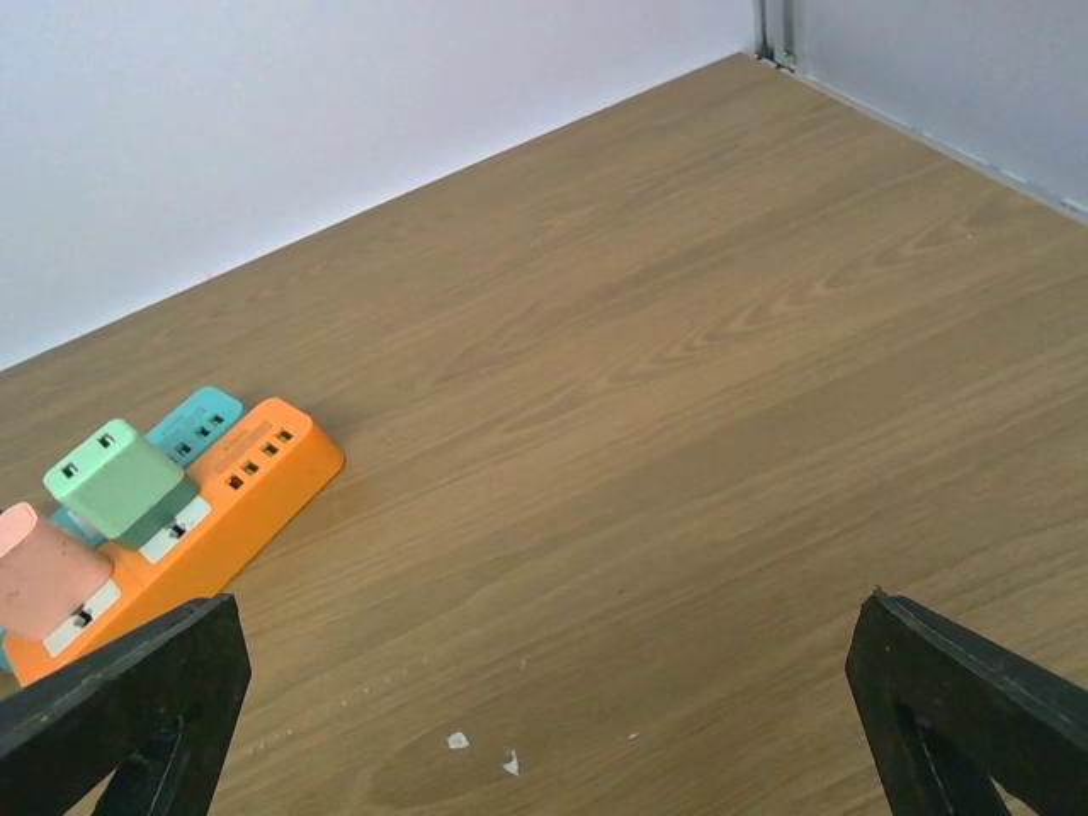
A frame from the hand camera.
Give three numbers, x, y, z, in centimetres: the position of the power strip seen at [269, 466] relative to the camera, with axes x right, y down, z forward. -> [-13.2, 2.7, 31.5]
